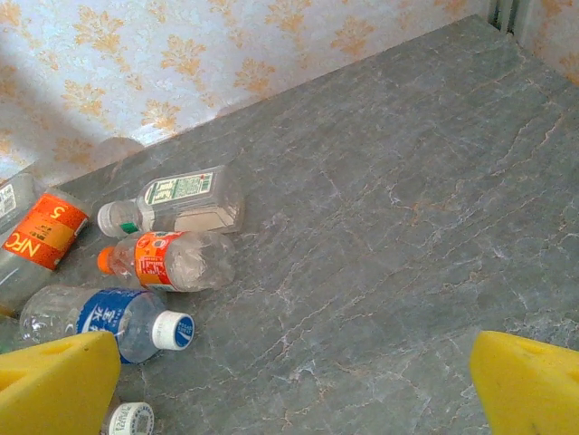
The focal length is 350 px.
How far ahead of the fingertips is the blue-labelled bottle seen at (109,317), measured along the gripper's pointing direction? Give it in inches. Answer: Approximately 6.1 inches.
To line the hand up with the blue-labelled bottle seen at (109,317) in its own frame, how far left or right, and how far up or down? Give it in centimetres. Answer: Go 15.2 centimetres left and 13.0 centimetres down.
